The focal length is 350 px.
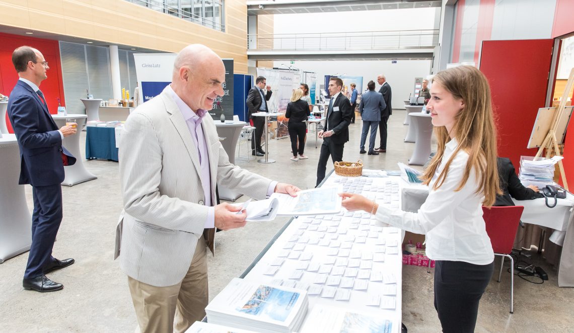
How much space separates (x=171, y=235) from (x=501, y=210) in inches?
90.6

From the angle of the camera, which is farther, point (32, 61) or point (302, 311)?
point (32, 61)

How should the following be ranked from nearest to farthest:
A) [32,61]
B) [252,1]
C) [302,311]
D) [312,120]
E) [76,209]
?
[302,311] < [32,61] < [76,209] < [312,120] < [252,1]

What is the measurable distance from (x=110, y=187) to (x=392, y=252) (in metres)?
5.08

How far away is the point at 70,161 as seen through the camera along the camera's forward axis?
299cm

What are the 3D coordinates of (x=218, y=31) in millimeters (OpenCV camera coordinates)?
(-3558, -6999, 18328)

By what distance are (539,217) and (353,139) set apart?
834cm

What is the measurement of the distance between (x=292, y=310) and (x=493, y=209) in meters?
1.99

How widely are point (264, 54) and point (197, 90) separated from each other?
68.7 ft

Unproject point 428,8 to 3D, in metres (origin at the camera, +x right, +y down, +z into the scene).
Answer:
(8.78, -9.78, 22.00)

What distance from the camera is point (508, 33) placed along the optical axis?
6.53 meters

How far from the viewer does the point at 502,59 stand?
14.7 feet

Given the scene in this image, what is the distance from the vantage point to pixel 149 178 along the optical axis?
4.02ft

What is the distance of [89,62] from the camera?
13461 mm

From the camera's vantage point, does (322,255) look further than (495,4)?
No

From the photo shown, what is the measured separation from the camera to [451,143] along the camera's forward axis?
1450 millimetres

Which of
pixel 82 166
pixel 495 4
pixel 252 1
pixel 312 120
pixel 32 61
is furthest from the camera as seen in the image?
pixel 252 1

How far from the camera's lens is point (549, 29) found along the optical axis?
474 cm

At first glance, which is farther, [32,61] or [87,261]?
[87,261]

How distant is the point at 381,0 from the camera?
56.7 feet

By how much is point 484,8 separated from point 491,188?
8890 millimetres

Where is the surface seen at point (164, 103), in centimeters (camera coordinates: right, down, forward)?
(-46, -24, 133)

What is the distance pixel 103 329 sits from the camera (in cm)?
233
